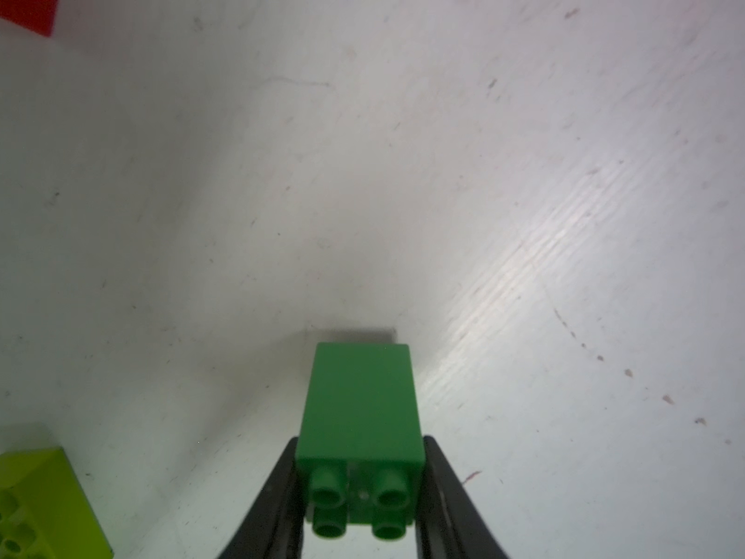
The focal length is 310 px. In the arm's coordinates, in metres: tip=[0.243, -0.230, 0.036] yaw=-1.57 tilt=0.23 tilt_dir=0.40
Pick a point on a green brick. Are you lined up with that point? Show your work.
Green brick: pixel (361, 449)
Going straight down, the gripper lands at: (364, 452)
Gap right in the picture: about 0.001 m
Gap up in the picture: about 0.015 m
Picture right, in the arm's axes = (cos(yaw), sin(yaw)) = (cos(-1.57), sin(-1.57)) = (0.001, -1.000)
Picture up, in the arm's axes = (-sin(yaw), cos(yaw)) = (1.000, 0.001)
Move = gap right * picture right + gap up * picture up = 0.001 * (0.001, -1.000) + 0.015 * (1.000, 0.001) = (0.015, -0.001) m
Target = tip + move = (0.243, -0.230) + (0.015, -0.001) = (0.258, -0.231) m
Length of the move = sqrt(0.015^2 + (-0.001)^2) = 0.015 m
Lined up (within 0.02 m)? 0.015 < 0.02, so yes
